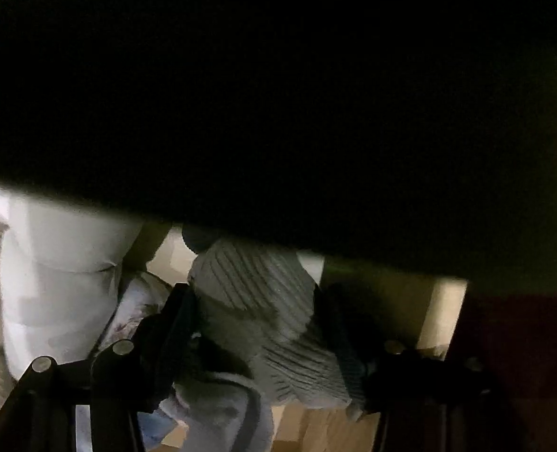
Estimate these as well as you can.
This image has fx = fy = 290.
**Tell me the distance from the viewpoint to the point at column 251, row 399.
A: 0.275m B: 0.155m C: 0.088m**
C

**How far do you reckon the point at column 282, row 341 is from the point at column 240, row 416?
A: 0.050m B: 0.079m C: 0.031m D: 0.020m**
C

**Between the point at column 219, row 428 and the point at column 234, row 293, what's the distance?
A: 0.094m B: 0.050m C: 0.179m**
B

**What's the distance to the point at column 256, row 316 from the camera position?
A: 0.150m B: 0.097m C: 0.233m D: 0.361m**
B

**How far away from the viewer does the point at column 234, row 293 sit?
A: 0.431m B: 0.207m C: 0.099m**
C

